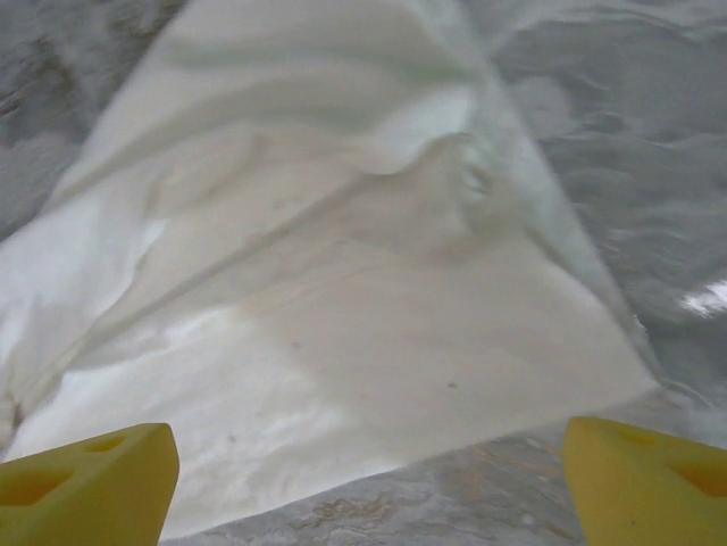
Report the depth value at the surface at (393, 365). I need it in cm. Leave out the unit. 19.5
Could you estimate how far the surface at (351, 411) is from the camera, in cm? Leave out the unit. 21.3
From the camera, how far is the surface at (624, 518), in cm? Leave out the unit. 7.4
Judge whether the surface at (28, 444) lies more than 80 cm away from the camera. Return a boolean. false
